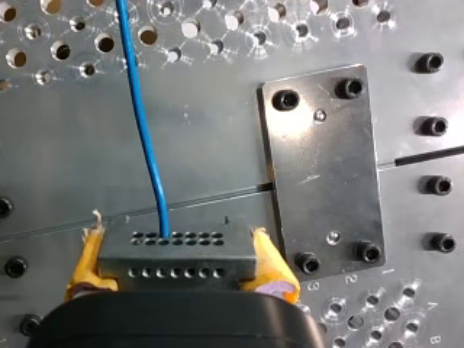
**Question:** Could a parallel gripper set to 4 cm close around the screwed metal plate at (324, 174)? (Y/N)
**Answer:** N.

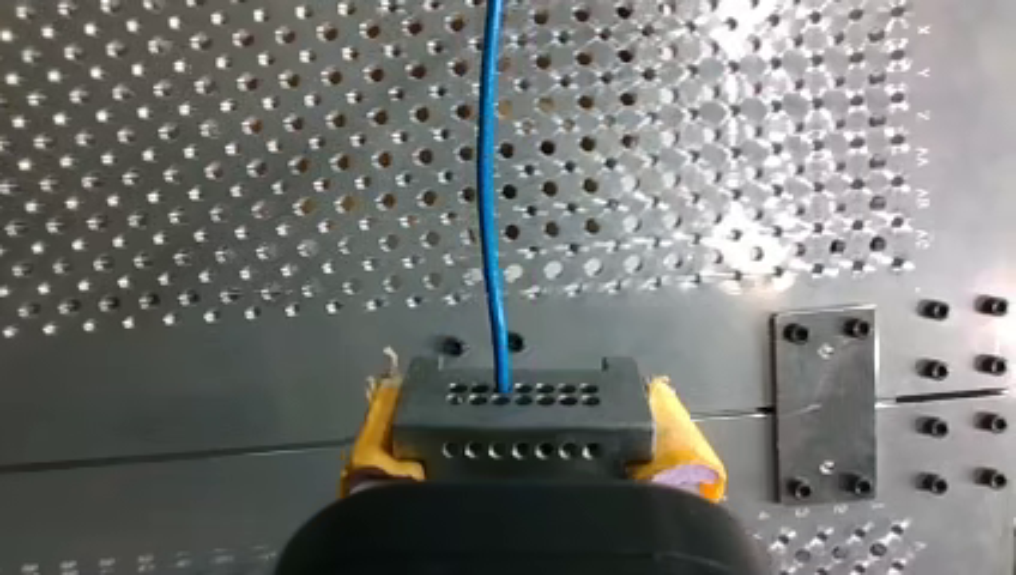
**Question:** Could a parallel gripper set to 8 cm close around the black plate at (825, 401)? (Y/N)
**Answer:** Y.

